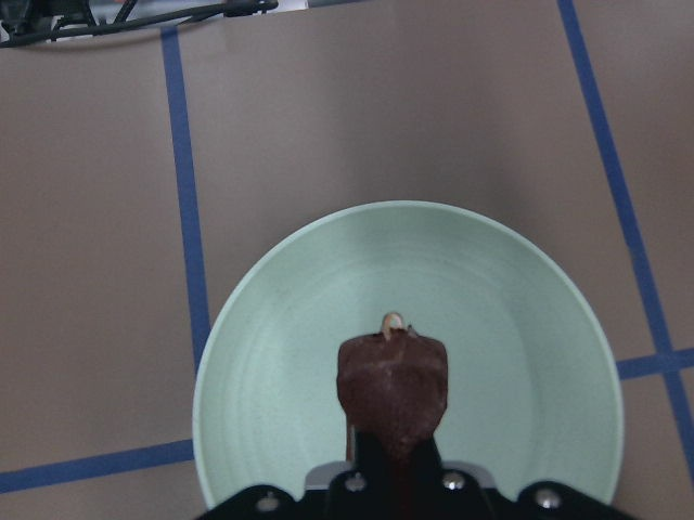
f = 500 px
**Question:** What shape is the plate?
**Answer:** The plate is round.

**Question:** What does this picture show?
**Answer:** A robot gripper is over a pale green plate with a dark reddish-brown object in front of it, on a brown surface marked with blue lines.

**Question:** Seen from the camera, which is farther off, the point at 393,380 or the pale green plate at 499,281?
**Answer:** The pale green plate, it's more distant.

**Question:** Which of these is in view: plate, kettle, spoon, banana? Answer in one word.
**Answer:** Plate

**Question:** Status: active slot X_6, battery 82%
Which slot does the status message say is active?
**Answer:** The active slot is X_6.

